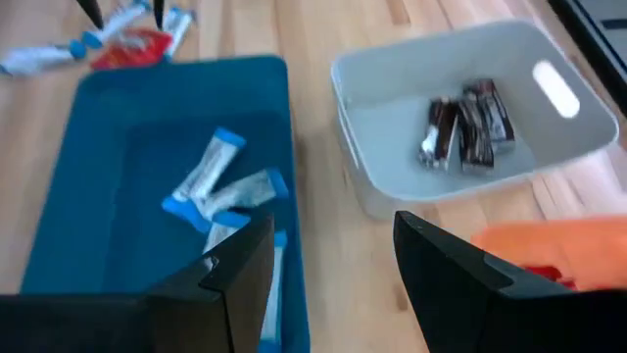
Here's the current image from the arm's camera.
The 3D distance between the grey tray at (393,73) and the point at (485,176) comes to 13.1 cm.
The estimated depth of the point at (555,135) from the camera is 27.6 cm.
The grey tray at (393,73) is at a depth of 30.1 cm.
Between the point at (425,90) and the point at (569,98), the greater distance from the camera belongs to the point at (425,90).
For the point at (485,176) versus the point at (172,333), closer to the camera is the point at (172,333).
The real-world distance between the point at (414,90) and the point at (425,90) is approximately 1.3 cm.
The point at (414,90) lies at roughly 33.1 cm from the camera.
